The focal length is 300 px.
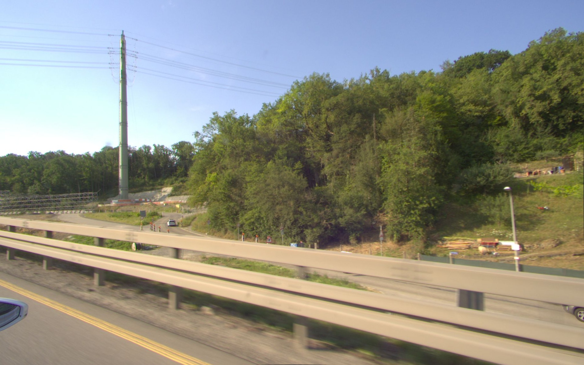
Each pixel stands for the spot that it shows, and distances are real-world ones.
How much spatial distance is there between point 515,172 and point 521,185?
16.6 ft

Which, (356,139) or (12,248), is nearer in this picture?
(12,248)

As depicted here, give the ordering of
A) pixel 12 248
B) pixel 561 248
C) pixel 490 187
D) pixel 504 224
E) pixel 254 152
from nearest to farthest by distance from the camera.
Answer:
pixel 12 248 < pixel 561 248 < pixel 504 224 < pixel 490 187 < pixel 254 152

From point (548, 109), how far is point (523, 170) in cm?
938

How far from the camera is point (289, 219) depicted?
3983 cm

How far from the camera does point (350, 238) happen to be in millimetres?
37303

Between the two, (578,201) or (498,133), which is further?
(498,133)

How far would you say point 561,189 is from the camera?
37.1 m

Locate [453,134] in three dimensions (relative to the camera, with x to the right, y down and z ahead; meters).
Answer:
(27.66, -8.82, 51.33)

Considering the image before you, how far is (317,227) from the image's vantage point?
3809 cm

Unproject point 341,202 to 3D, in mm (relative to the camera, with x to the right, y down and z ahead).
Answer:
(6086, 1712, 37121)

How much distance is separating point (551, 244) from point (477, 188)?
14.7 metres

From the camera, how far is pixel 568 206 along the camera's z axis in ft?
110

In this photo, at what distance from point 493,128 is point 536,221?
27250 millimetres

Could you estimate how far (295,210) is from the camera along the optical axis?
1604 inches

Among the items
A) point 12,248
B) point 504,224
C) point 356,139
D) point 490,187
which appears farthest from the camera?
point 356,139

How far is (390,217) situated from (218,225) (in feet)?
105

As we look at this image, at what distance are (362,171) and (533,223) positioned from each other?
19.2 m

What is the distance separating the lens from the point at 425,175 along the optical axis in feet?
124

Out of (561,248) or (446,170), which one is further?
(446,170)

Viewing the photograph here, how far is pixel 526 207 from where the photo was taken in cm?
3586

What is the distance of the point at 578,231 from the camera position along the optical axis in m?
29.5

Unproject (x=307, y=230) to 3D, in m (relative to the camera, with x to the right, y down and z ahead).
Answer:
(2.01, 5.31, 38.58)
